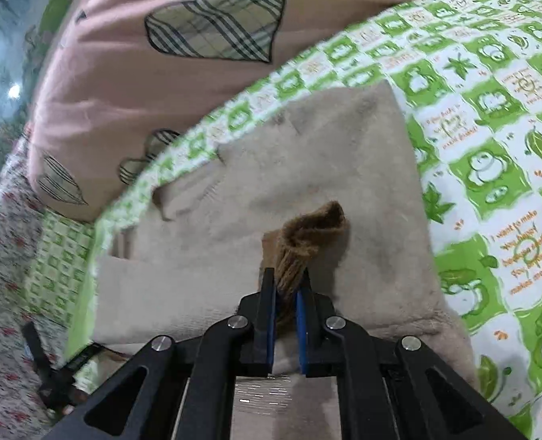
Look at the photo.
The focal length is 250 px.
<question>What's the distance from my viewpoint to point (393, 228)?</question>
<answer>~10.8 cm</answer>
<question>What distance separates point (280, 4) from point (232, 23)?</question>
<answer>~6.8 cm</answer>
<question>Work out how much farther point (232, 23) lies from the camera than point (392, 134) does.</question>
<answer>~12.0 cm</answer>
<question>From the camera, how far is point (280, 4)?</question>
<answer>~22.3 cm</answer>
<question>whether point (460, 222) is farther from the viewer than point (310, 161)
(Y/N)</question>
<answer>N</answer>
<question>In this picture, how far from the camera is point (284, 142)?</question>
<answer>~19.8 cm</answer>
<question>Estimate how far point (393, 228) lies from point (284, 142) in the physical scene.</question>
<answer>~12.2 cm</answer>
